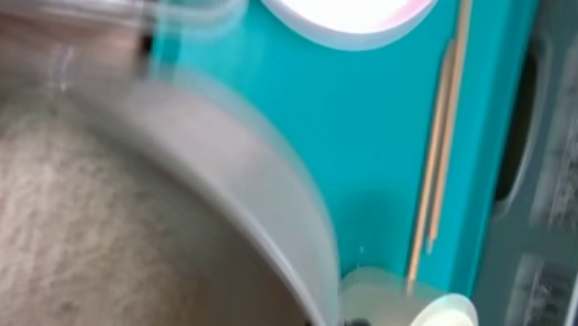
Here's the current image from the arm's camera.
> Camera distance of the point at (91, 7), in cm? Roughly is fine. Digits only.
23
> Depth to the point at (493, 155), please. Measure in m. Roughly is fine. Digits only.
0.40
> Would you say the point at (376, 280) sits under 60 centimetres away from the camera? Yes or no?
yes
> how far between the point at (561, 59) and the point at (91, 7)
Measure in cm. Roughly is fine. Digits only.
35
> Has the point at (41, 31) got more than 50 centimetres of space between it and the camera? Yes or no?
no
